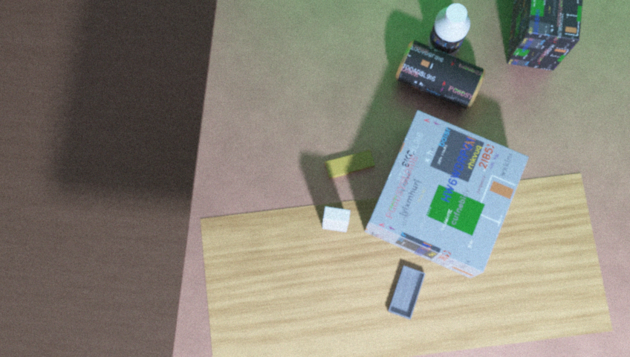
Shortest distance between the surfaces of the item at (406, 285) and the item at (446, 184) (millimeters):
22
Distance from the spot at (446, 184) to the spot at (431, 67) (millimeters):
185
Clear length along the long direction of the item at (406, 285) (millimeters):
66
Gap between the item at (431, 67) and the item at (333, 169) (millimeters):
114
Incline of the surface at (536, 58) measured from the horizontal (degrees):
90
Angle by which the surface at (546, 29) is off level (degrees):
0
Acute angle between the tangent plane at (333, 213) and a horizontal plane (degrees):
0
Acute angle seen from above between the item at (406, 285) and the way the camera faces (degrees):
20
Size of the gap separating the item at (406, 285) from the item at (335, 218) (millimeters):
98
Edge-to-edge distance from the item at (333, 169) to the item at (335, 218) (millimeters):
58
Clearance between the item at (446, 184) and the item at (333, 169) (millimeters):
25
